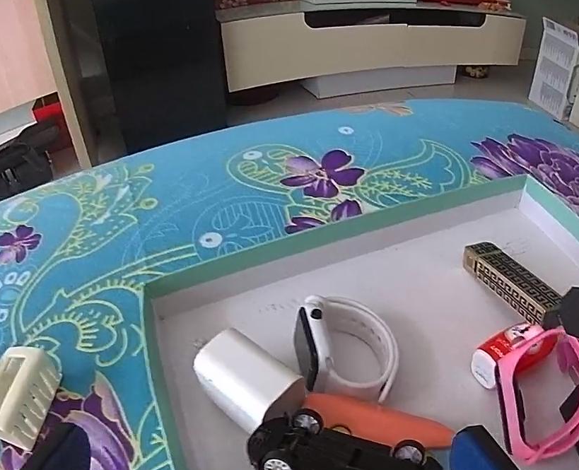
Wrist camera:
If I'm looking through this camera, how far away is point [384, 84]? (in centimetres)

Close to 154.4 centimetres.

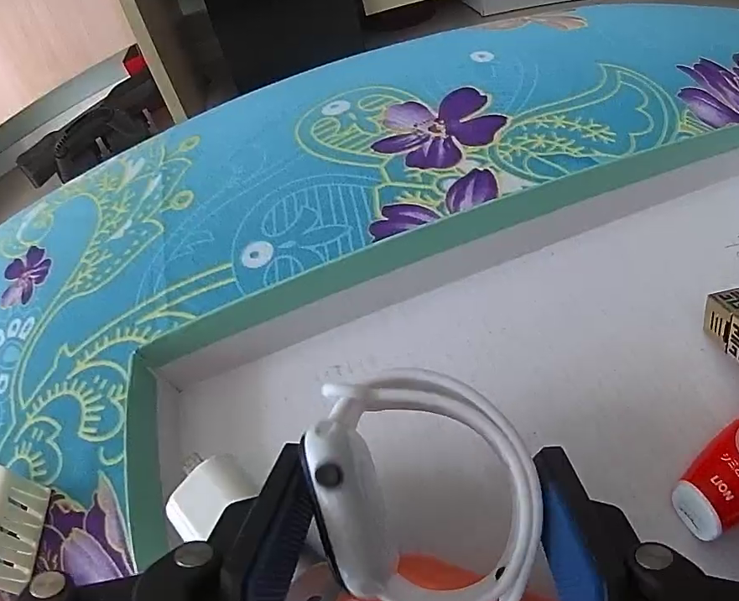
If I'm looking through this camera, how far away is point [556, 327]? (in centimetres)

Close to 17.2 centimetres.

